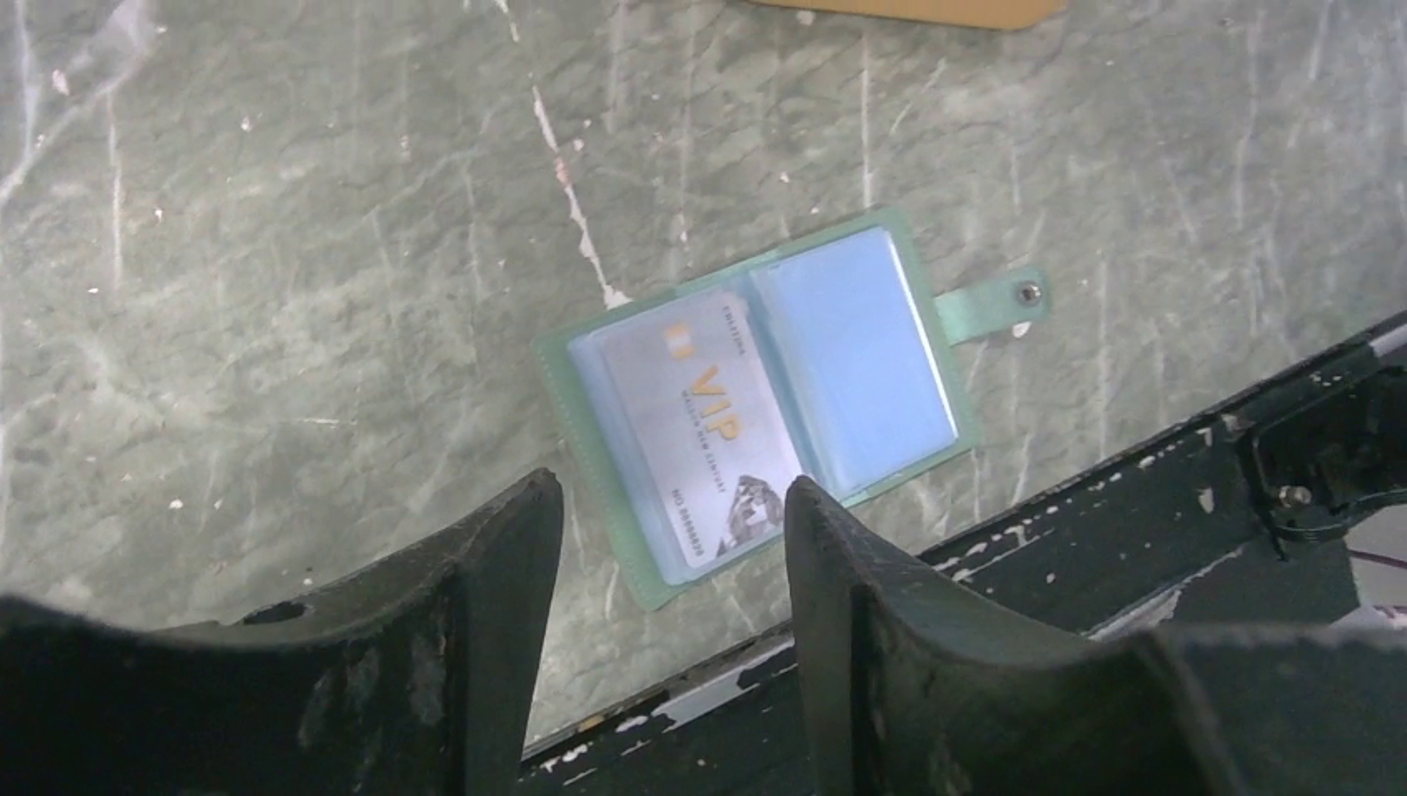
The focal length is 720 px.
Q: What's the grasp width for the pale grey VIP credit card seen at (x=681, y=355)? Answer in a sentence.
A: It's about 5.3 centimeters across.
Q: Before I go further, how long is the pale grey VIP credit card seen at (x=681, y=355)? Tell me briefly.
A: Around 9.0 centimeters, longest side.
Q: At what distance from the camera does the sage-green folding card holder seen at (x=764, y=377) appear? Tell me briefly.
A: 26.4 centimeters from the camera.
